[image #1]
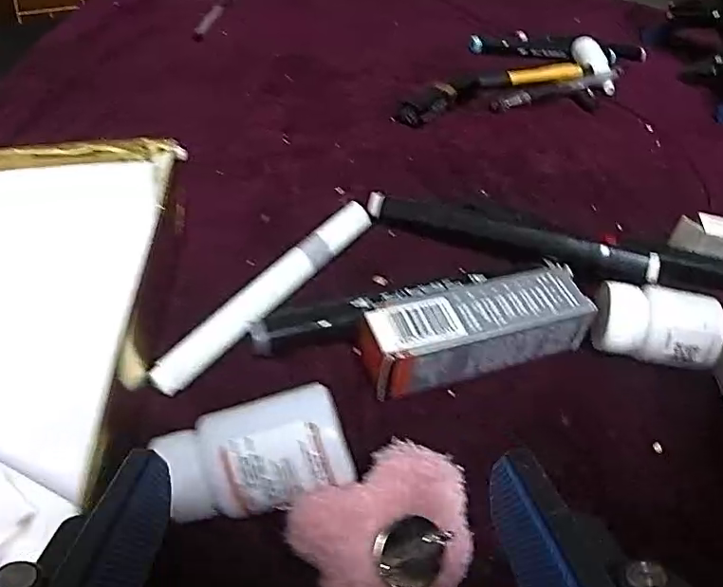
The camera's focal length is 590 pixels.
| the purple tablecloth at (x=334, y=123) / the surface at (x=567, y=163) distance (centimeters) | 15.4 |
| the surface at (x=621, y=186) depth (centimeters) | 34.7 |
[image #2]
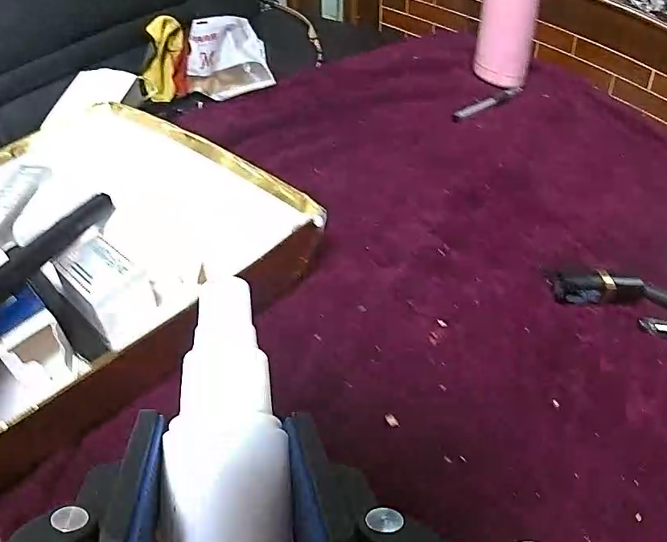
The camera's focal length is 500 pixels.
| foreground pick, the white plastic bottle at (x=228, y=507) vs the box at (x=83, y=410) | white plastic bottle |
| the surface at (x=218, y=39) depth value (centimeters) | 107.2 |
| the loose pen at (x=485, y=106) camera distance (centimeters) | 49.1 |
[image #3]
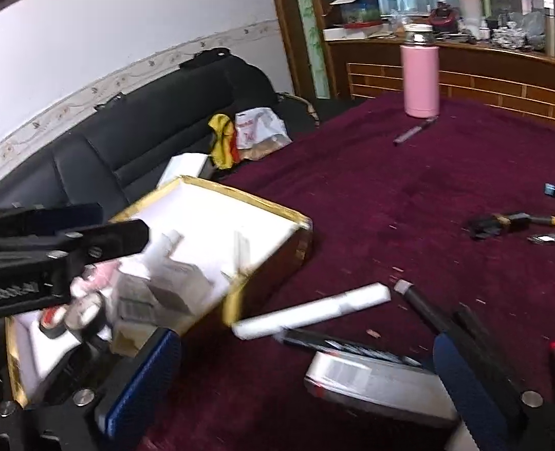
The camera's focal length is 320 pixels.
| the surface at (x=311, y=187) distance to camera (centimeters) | 41.1 |
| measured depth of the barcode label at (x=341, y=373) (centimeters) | 18.1 |
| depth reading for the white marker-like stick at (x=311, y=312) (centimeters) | 24.3 |
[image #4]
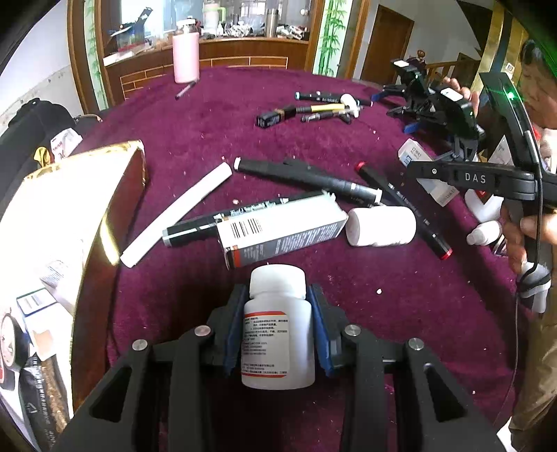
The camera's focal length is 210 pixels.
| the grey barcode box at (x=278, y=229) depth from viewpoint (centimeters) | 14.4 |
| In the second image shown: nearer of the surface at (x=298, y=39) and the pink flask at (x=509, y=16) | pink flask at (x=509, y=16) |
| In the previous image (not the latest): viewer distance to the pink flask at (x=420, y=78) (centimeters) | 48.6 |
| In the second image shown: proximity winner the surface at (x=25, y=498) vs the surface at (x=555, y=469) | surface at (x=25, y=498) |
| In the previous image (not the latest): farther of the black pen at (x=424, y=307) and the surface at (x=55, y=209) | black pen at (x=424, y=307) |
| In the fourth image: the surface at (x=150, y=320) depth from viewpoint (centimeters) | 12.1 |
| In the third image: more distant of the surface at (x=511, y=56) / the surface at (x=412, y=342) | surface at (x=511, y=56) |
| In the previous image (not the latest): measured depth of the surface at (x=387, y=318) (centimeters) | 23.4 |
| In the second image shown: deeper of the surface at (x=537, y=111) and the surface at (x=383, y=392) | surface at (x=537, y=111) |
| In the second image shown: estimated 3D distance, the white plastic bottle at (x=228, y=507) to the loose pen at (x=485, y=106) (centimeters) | 49.5 |
